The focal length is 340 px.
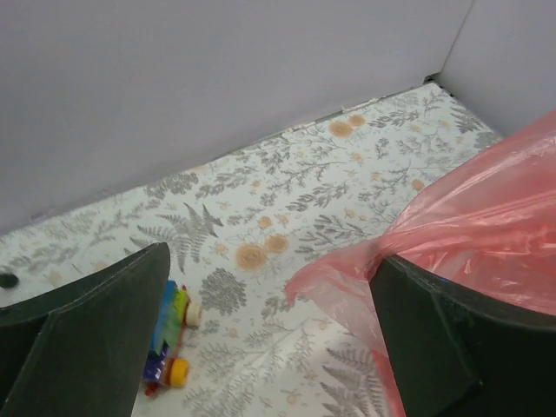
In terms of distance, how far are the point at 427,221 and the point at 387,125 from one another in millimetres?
504

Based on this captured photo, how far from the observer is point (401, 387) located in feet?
0.366

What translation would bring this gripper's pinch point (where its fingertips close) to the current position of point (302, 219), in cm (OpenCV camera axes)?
(4.7, -0.7, 34.5)

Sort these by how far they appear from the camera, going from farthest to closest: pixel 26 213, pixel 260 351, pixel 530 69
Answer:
pixel 530 69 → pixel 26 213 → pixel 260 351

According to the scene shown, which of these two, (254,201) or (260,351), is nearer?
(260,351)

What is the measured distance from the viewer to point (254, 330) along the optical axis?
0.405 m

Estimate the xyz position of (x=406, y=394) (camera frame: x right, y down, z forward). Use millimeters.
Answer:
(43, 59, 108)

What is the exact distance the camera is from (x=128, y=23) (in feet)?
1.175

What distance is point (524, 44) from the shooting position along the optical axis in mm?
557

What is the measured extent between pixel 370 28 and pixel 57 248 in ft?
1.855

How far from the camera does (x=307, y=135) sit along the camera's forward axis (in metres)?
0.590

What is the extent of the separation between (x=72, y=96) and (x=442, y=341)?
1.429ft

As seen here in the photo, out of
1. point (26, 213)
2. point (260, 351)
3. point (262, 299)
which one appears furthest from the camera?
point (26, 213)

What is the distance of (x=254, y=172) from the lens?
21.28 inches

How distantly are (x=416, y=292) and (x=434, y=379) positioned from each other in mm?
23

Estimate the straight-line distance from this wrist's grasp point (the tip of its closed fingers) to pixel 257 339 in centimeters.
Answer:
28.3

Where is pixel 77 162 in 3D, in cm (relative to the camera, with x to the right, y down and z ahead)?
(-25.8, -6.6, 45.1)

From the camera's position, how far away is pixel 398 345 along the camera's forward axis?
0.115 meters

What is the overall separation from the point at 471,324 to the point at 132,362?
102 mm

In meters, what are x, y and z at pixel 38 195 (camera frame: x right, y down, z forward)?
(-0.315, -0.023, 0.457)

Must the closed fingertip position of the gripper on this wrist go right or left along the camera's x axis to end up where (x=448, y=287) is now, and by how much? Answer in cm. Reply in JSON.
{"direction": "right", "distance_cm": 5.2}

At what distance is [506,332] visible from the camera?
0.206ft

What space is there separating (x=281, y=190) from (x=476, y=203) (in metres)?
0.374

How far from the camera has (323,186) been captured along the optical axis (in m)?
0.529

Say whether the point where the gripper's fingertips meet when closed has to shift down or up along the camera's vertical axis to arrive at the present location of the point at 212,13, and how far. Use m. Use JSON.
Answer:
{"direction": "up", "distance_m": 0.249}

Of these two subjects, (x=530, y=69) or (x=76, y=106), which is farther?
(x=530, y=69)

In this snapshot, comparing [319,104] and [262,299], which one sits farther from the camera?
[319,104]
